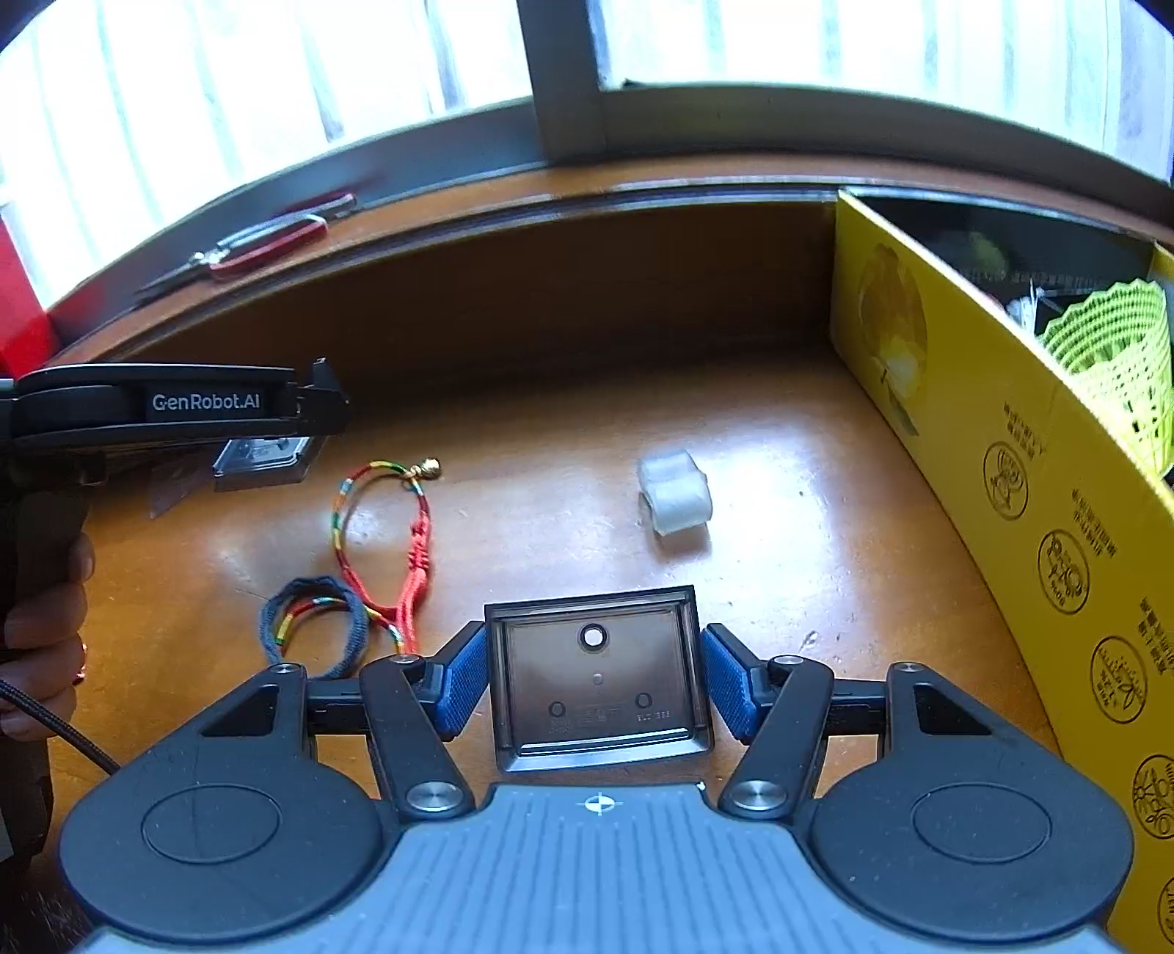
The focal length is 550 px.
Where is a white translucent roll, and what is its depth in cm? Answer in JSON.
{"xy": [674, 492], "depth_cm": 20.7}
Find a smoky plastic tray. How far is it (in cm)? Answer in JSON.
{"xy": [597, 690], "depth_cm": 12.6}
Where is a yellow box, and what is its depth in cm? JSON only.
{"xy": [1026, 478], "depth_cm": 13.9}
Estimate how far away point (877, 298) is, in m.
0.22
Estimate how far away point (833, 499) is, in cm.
21.8
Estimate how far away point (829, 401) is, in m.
0.26
